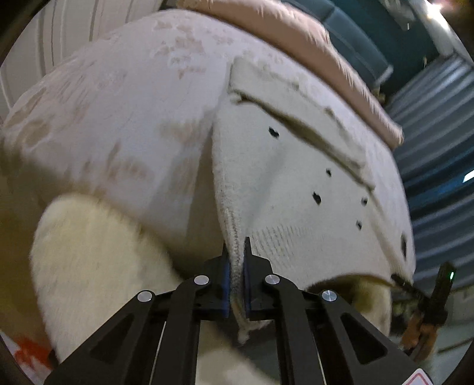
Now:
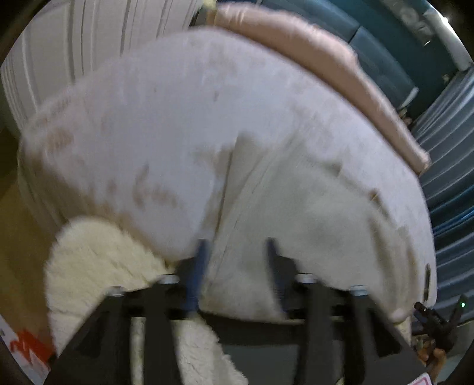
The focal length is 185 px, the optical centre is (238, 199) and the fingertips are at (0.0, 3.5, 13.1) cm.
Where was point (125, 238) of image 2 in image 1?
[101, 209]
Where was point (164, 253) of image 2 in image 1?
[137, 218]
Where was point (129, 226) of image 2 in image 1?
[104, 198]
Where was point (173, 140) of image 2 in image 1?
[142, 118]
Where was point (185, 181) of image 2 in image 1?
[154, 153]
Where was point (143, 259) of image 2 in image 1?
[119, 227]
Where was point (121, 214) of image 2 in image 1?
[96, 188]
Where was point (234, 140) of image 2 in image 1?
[197, 114]
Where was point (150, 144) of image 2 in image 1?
[121, 123]
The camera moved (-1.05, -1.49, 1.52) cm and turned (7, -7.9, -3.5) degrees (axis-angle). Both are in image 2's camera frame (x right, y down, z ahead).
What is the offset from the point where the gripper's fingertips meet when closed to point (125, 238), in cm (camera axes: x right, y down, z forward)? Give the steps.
In image 1: (101, 209)
Lens distortion: too large to triangulate
Estimated depth: about 15.1 cm
Right of the camera: about -10.8 cm
Down from the camera: about 3.8 cm
Offset = (right, down, depth) - fingertips = (-10.8, 3.8, 15.1) - (0.0, 3.5, 13.1) = (-10.8, 0.3, 2.0) cm
Between the fingers? no
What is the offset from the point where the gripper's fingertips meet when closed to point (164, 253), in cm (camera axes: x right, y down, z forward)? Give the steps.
In image 1: (137, 218)
Lens distortion: too large to triangulate
Estimated depth: about 16.4 cm
Right of the camera: about -7.2 cm
Down from the camera: about 5.2 cm
Offset = (right, down, depth) - fingertips = (-7.2, 5.2, 16.4) - (0.0, 3.5, 13.1) = (-7.2, 1.7, 3.3) cm
Between the fingers? no
